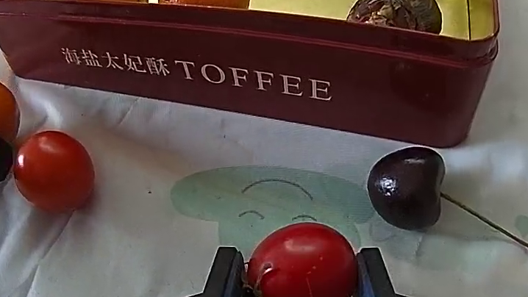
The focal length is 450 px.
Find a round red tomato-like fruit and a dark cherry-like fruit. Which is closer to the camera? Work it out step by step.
Round red tomato-like fruit: pixel (301, 272), depth ≈ 10.6 cm
Dark cherry-like fruit: pixel (407, 179), depth ≈ 14.0 cm
Depths: 10.6 < 14.0
Answer: round red tomato-like fruit
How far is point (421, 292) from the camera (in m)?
0.14
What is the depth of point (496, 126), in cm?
17.5
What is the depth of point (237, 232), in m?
0.15
